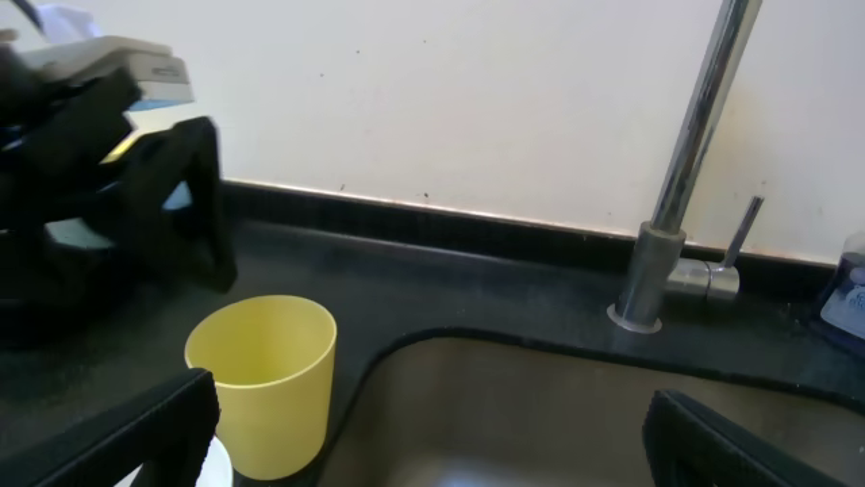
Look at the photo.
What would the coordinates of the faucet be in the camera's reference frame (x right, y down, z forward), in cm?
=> (20.4, 2.2, 38.7)
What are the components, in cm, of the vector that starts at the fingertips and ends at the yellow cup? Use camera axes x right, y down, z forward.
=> (-10.5, 2.5, 17.8)
